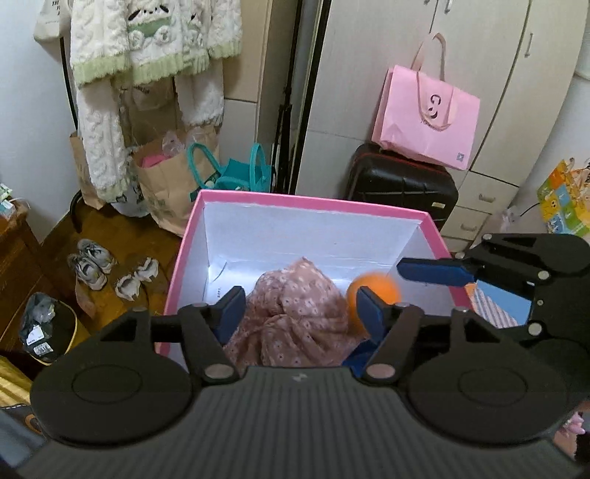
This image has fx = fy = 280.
How far back from the lens is the pink box @ 295,201?
a. 11 cm
b. 45 cm
c. 5 cm
d. 22 cm

d. 22 cm

What is the depth value of the spot at pixel 203,454?
a. 3 cm
b. 6 cm
c. 9 cm

a. 3 cm

what is distance of the spot at pixel 309,455 to the camera
a. 8 cm
b. 4 cm

b. 4 cm

Taking the spot at pixel 495,278 as the reference, how far behind it is the spot at pixel 524,202 in depth?
a. 48 cm
b. 80 cm
c. 133 cm
d. 223 cm

b. 80 cm

What is the distance between the camera and the spot at pixel 263,243?
a. 68 cm
b. 25 cm
c. 42 cm
d. 113 cm

b. 25 cm

